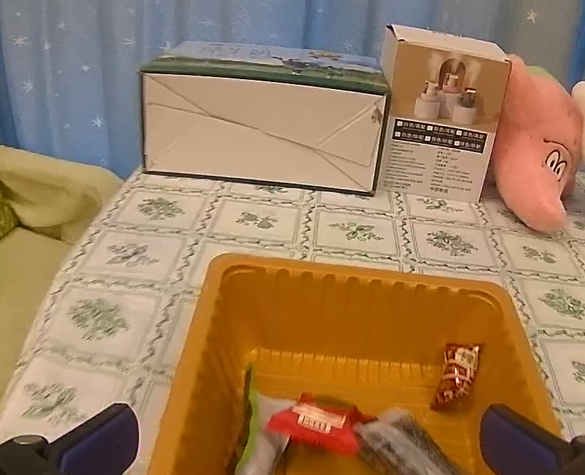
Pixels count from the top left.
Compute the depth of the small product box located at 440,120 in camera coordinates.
0.566 meters
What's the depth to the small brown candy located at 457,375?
0.333 meters
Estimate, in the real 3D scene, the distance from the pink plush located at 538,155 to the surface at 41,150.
1.100 meters
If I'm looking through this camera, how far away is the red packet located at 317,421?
0.277 meters
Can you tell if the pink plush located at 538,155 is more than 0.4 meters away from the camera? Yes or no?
yes
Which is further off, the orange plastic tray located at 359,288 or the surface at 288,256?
the surface at 288,256
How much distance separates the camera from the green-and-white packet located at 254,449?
0.274 meters
